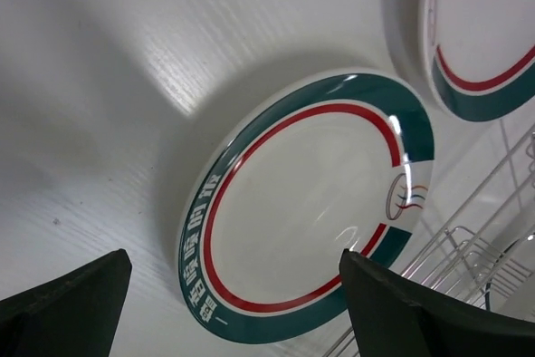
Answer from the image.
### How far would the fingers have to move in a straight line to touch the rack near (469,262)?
roughly 0.385 m

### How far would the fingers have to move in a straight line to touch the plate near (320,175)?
roughly 0.108 m

